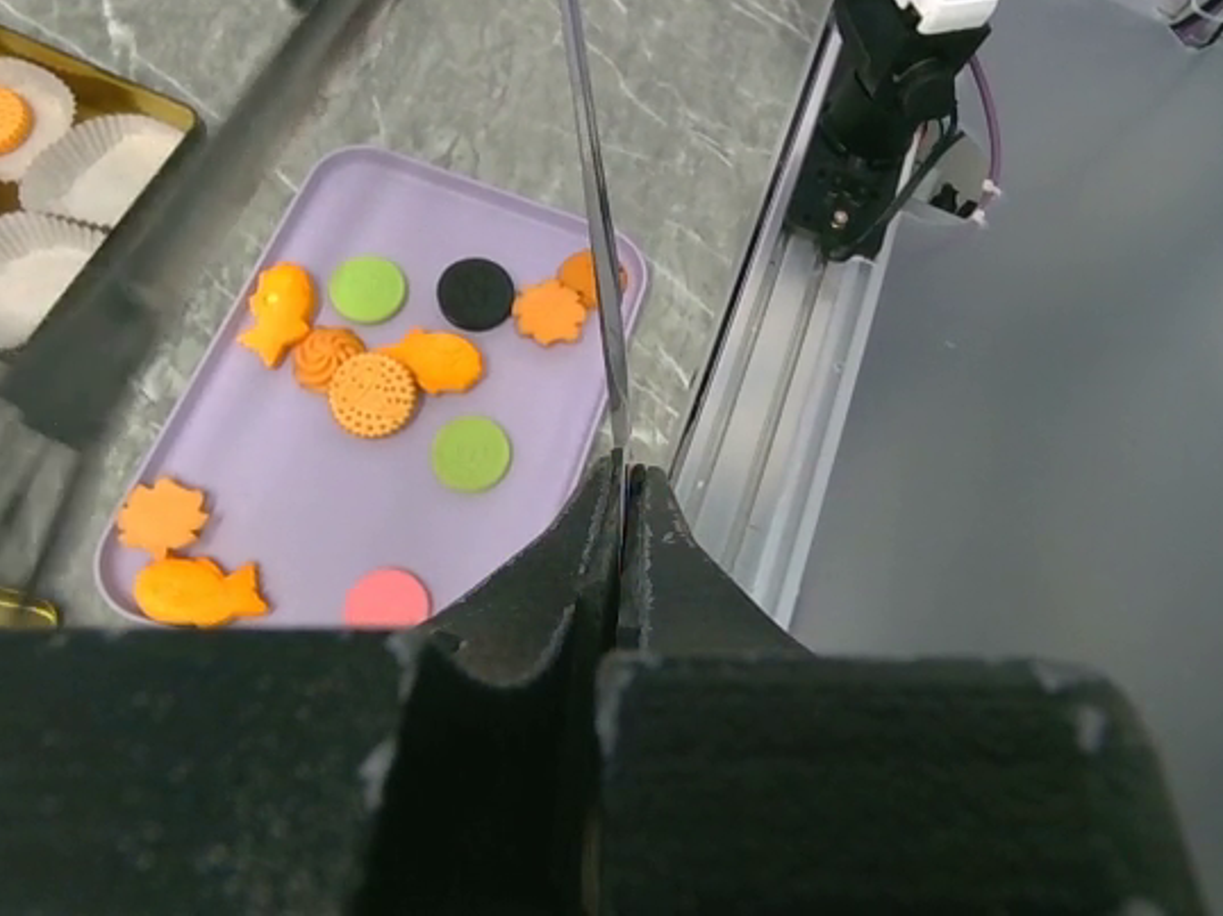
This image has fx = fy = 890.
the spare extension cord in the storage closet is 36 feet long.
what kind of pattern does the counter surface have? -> marble-like, with pale veins
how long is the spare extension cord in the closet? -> the spare extension cord is 36 feet long.
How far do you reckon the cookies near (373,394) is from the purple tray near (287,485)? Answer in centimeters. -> 6.7 cm
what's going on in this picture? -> a dark gripper is held over a gray counter with a purple tray of colorful cookie-like pieces on it, and part of a gold tray with paper liners shows off to the left.
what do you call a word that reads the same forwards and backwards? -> a palindrome
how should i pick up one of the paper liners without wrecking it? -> gently, by the edge, without squeezing
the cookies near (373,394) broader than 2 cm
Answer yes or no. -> yes
